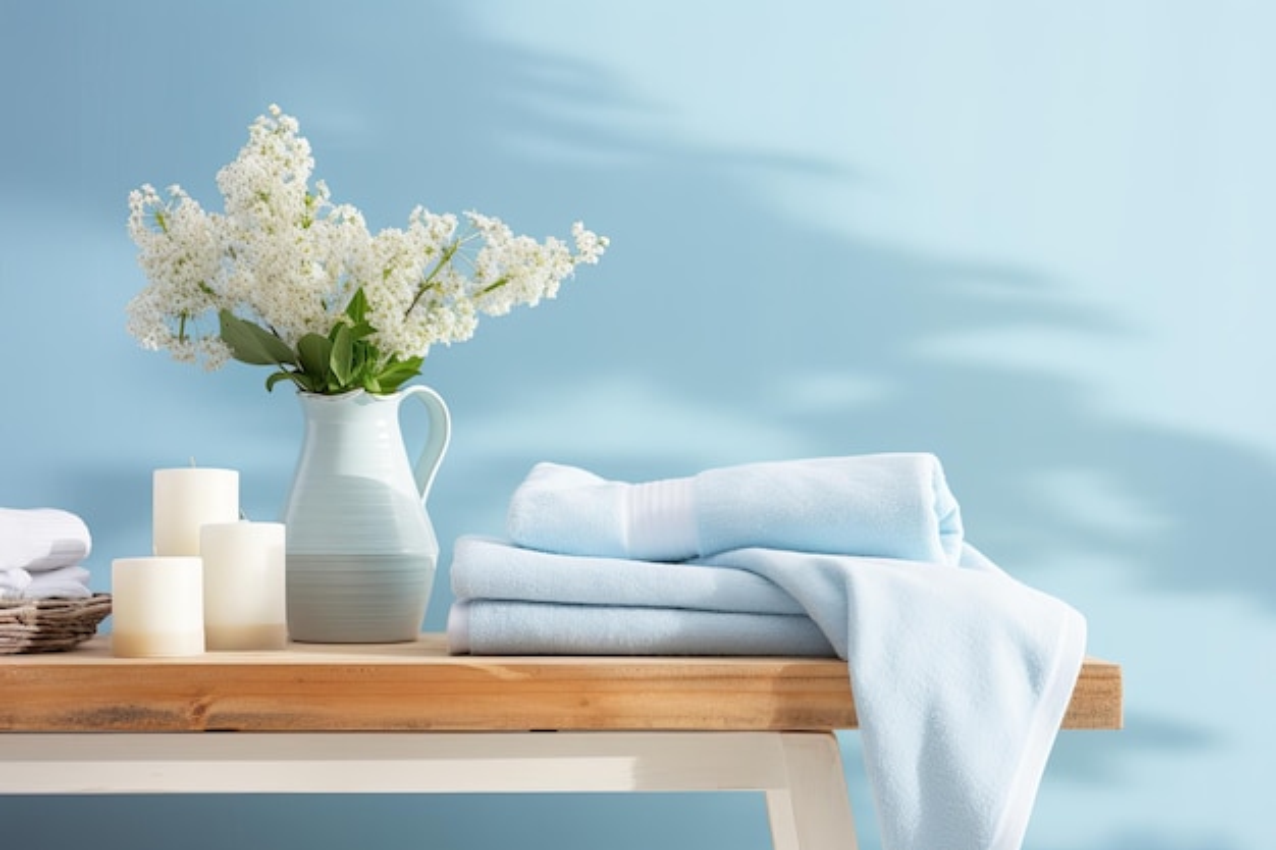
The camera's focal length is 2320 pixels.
Which is greater in size, the white ceramic pitcher vase or the pitcher handle? Answer in JSON.
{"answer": "white ceramic pitcher vase"}
narrower than 0.2 m, the white ceramic pitcher vase? Answer in JSON.
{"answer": true}
I'm curious how long the flower bouquet is. Measure in m. Round it. Answer in JSON.
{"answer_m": 0.4}
Please, the length of the folded light blue towel at pixel (745, 508) in m? Round it. Answer in JSON.
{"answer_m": 0.3}
